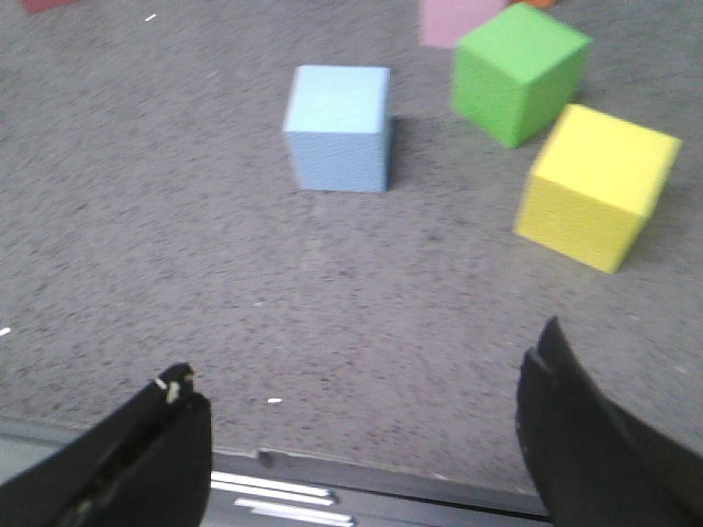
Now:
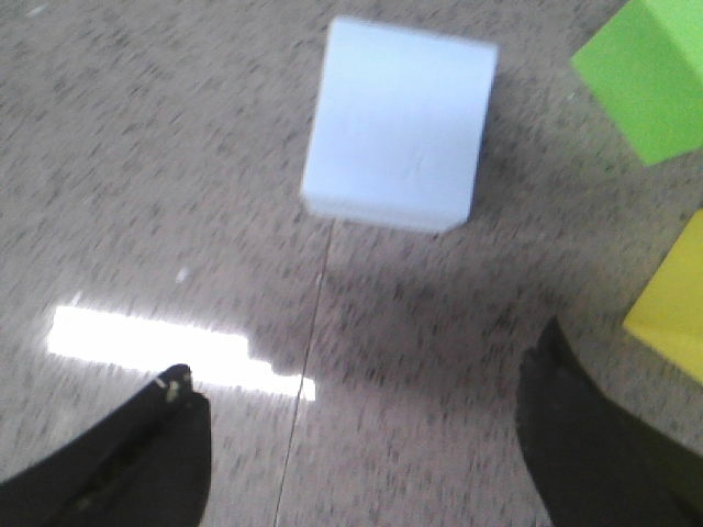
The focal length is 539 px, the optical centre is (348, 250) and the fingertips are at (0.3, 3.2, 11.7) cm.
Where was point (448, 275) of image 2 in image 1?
[392, 214]
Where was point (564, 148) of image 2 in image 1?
[456, 147]
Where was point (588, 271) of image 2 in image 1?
[486, 207]
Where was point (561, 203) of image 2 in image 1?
[461, 173]
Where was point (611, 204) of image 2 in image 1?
[493, 171]
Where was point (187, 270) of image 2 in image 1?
[222, 224]
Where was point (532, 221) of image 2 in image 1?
[444, 183]
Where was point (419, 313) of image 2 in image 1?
[374, 236]
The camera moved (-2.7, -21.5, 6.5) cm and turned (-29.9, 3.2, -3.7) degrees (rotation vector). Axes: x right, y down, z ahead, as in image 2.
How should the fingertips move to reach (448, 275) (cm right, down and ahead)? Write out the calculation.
In image 1: (392, 214)
Lens distortion: small
With the camera's turn undone = (392, 214) rotated by (29.9, -3.2, 3.7) degrees = (380, -106)
Disparity in y = -106 - 275 = -381 px
Pixels from centre = -106 - 250 = -356 px
Depth = (focal length * move down - pixels from centre * move ahead) / disparity = (539 * (-21.5) - (-356) * 6.5) / (-381) = (-11588.5 - (-2314)) / (-381) = -9274.5 / (-381) = 24.3 cm
Right of the camera = (x - centre x) * depth / focal length = (448 - 348) * 24.3 / 539 = 4.5 cm
Down from the camera = (y - centre y) * depth / focal length = (275 - 250) * 24.3 / 539 = 1.1 cm
Offset = (right, down, depth) - fingertips = (4.5, 1.1, 24.3) - (0.3, 3.2, 11.7) = (4.2, -2.1, 12.6) cm
Would the fingertips close on that exact spot? no
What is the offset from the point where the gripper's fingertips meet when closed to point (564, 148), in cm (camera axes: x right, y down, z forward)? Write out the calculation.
In image 1: (456, 147)
Lens distortion: small
With the camera's turn undone = (456, 147) rotated by (29.9, -3.2, 3.7) degrees = (470, -200)
Disparity in y = -200 - 148 = -348 px
Pixels from centre = -200 - 250 = -450 px
Depth = (focal length * move down - pixels from centre * move ahead) / disparity = (539 * (-21.5) - (-450) * 6.5) / (-348) = (-11588.5 - (-2925)) / (-348) = -8663.5 / (-348) = 24.9 cm
Right of the camera = (x - centre x) * depth / focal length = (564 - 348) * 24.9 / 539 = 10.0 cm
Down from the camera = (y - centre y) * depth / focal length = (148 - 250) * 24.9 / 539 = -4.7 cm
Offset = (right, down, depth) - fingertips = (10.0, -4.7, 24.9) - (0.3, 3.2, 11.7) = (9.7, -7.9, 13.2) cm
Would the fingertips close on that exact spot? no
